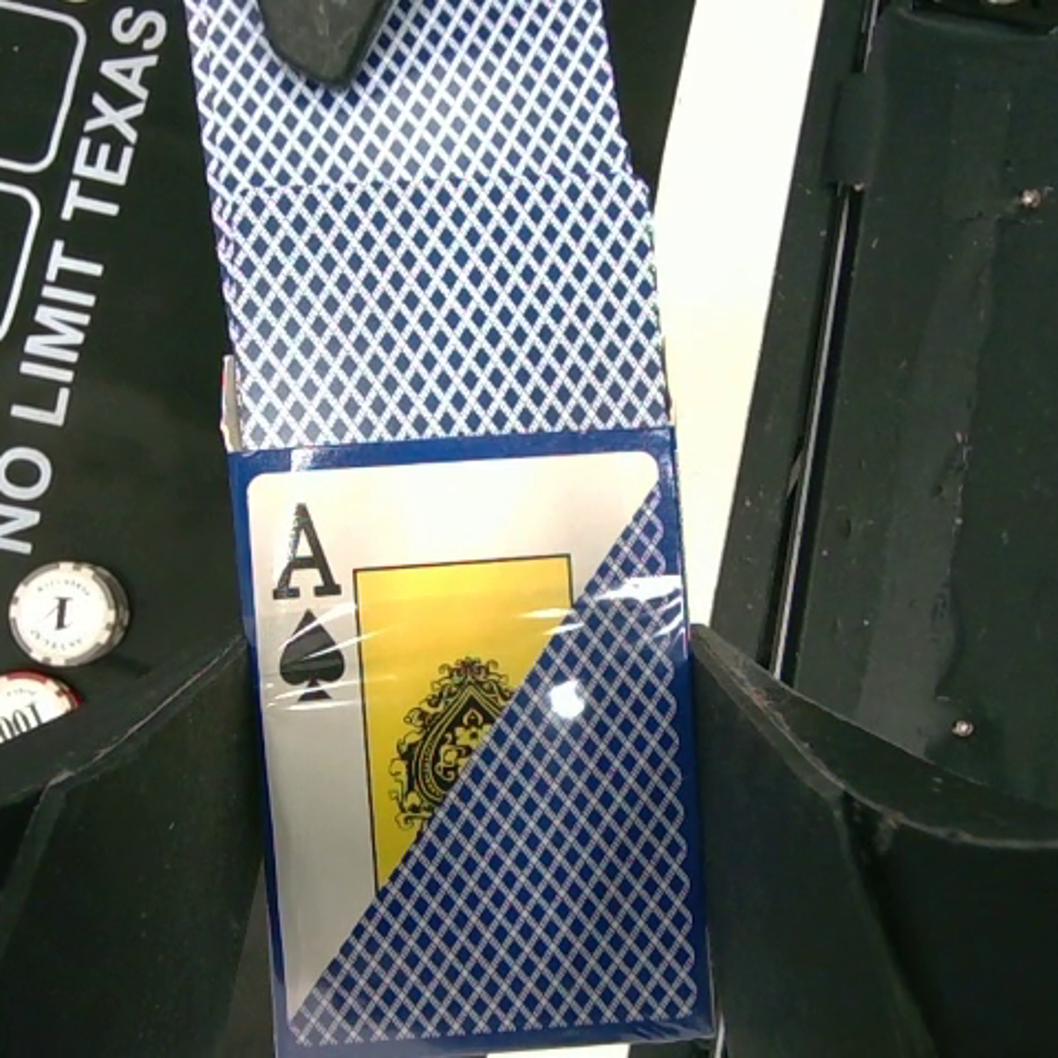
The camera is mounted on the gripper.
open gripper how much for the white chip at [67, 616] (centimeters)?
Somewhere near 4.2 centimeters.
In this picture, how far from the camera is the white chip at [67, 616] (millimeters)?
Roughly 333 millimeters.
